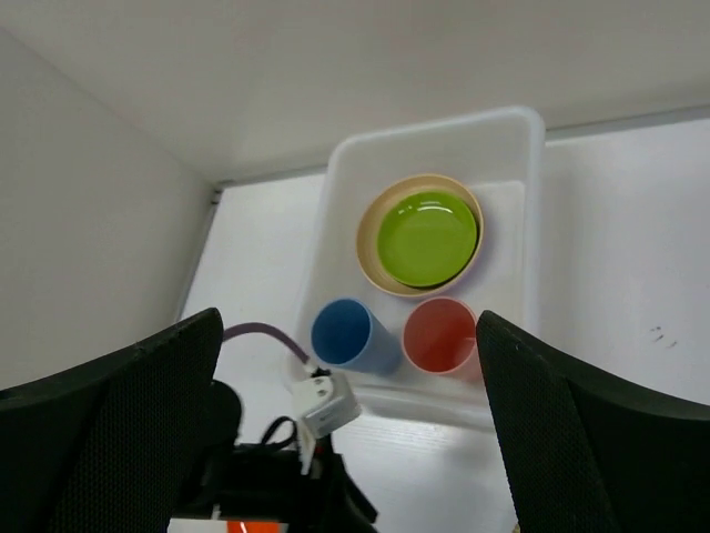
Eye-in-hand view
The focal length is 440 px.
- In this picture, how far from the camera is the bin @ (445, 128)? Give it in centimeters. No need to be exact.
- Its depth is about 60 centimeters.
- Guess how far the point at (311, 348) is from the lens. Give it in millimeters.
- Roughly 577 millimeters from the viewpoint.
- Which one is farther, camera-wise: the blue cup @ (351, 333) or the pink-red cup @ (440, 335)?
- Probably the blue cup.
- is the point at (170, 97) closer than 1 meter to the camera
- Yes.
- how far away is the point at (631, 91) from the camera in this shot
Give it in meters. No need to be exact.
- About 0.58 meters from the camera.
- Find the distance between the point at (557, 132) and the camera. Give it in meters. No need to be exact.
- 0.66 meters from the camera.
